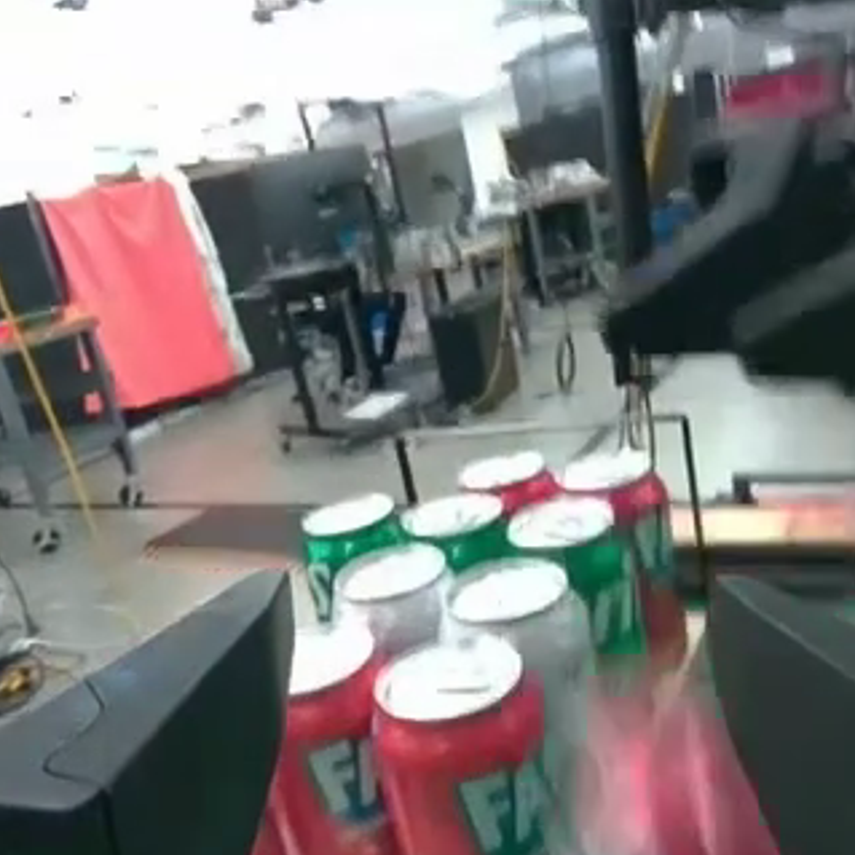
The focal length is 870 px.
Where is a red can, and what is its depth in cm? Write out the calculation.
Location: (459, 730)
Edge pixels: (389, 802), (543, 779)
Apparent size = √((543 - 389)² + (802 - 779)²) = 156 px
Real size ≈ 5.4 cm
Distance = focal length × real size / apparent size = 870 × 5.4 / 156 = 30.1 cm
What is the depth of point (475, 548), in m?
0.44
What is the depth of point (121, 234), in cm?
530.1
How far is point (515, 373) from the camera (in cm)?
485.0
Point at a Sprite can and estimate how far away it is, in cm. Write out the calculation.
Location: (566, 529)
Edge pixels: (550, 501), (621, 669)
Apparent size = √((621 - 550)² + (669 - 501)²) = 182 px
Real size ≈ 8.8 cm
Distance = focal length × real size / apparent size = 870 × 8.8 / 182 = 42.1 cm
